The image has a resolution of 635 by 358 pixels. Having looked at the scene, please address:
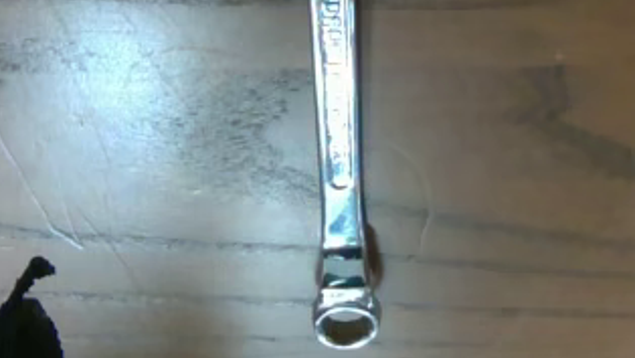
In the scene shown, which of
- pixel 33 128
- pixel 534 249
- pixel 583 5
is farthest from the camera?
pixel 534 249

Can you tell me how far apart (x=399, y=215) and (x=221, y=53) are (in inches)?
2.54

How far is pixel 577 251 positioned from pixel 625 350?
0.048 m

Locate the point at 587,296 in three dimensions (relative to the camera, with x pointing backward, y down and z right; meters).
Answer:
(-0.195, 0.035, 0.081)

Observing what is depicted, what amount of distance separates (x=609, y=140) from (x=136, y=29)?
0.120 m

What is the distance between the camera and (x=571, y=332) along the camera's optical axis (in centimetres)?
20.4

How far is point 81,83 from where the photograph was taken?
15.7 cm

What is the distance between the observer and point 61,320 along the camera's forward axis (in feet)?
0.662

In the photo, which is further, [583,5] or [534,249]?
[534,249]

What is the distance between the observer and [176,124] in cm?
16.3

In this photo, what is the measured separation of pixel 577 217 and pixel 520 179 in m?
0.022

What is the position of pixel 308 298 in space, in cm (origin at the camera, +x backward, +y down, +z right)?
(-19.7, 3.4, -0.2)

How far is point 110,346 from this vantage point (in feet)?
0.683

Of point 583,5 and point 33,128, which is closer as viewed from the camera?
point 583,5

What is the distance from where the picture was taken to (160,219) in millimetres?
180

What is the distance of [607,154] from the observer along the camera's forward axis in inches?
6.56

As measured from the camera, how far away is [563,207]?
176mm

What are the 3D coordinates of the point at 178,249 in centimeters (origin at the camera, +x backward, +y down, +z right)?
(-18.6, 1.9, -3.7)

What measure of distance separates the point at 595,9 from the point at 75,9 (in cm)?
11.8

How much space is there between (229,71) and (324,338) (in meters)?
0.079

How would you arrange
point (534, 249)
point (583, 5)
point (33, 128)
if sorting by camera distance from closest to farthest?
point (583, 5)
point (33, 128)
point (534, 249)

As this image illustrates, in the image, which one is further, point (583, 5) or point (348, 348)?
point (348, 348)

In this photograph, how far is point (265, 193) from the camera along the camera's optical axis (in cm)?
17.5
